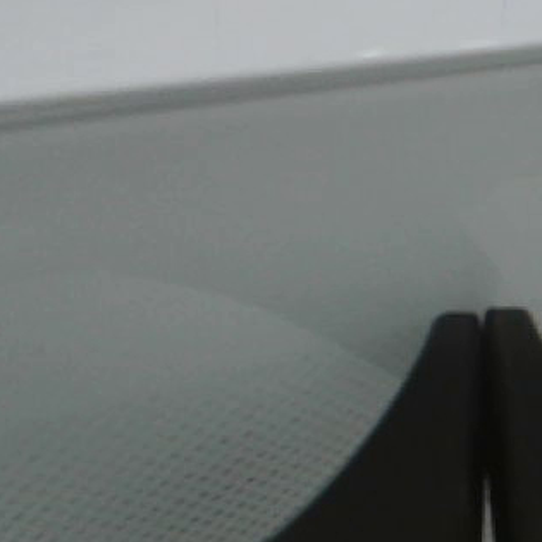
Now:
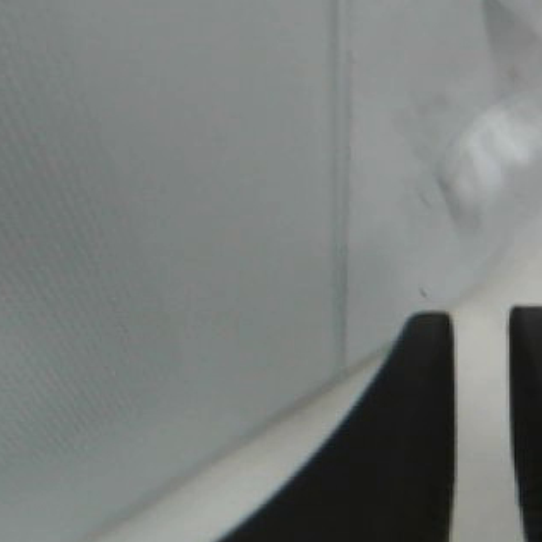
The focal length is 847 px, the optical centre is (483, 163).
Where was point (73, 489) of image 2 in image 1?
out of view
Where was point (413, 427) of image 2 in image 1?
on the gripper
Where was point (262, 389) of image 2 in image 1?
out of view
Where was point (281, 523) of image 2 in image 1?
on the gripper
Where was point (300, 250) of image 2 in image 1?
out of view
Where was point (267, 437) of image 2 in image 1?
out of view
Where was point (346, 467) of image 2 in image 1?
on the gripper
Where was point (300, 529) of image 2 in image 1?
on the gripper
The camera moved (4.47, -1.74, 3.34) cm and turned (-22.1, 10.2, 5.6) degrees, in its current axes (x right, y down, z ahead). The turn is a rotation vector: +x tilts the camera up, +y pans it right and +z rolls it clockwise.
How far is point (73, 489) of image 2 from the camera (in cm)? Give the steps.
Same point in image 1: out of view, so can't triangulate
Depth ~ 21.5 cm
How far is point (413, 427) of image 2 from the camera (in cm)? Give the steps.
Same point in image 1: it moves with the camera, so can't triangulate
Depth ~ 8.7 cm
